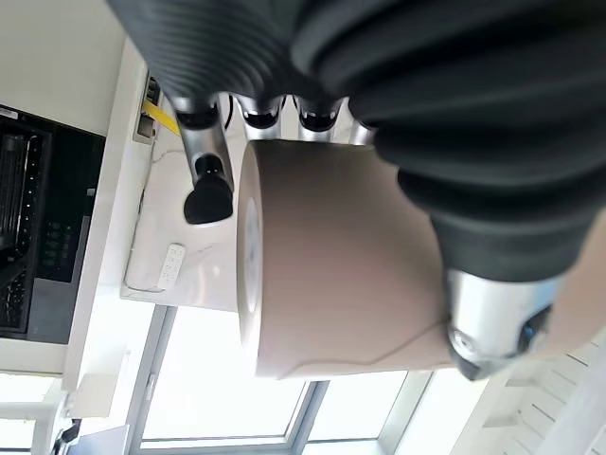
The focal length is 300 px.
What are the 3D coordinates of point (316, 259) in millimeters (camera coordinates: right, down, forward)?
(2, 4, 84)

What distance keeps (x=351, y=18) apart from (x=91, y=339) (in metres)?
1.032

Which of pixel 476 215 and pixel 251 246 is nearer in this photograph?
pixel 476 215

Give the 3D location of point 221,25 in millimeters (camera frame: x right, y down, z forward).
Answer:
(-19, -48, 65)

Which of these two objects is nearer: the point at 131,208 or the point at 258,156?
the point at 258,156

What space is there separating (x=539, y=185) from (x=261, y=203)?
0.210 ft

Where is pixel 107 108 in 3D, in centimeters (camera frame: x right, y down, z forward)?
(-44.9, -30.3, 66.3)

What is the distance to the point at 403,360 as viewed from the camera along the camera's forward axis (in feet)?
0.338

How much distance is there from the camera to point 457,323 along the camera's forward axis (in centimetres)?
9.1

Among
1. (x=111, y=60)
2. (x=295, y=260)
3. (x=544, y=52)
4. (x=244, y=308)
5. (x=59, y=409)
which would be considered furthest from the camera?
(x=59, y=409)

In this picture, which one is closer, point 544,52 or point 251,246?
point 544,52

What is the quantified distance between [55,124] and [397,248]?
837 mm

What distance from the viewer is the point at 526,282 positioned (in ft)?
0.228

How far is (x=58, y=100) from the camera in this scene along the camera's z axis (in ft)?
2.077

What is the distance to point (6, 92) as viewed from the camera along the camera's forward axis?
1.972 ft

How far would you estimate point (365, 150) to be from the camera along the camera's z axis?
10.2 centimetres

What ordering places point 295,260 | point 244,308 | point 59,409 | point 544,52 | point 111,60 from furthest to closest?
point 59,409 > point 111,60 > point 244,308 > point 295,260 > point 544,52

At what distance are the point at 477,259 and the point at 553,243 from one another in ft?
0.048

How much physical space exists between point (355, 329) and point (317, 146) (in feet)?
0.206

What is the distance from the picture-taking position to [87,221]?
2.342ft

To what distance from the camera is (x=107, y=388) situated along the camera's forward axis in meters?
1.064

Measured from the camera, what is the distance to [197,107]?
100 mm
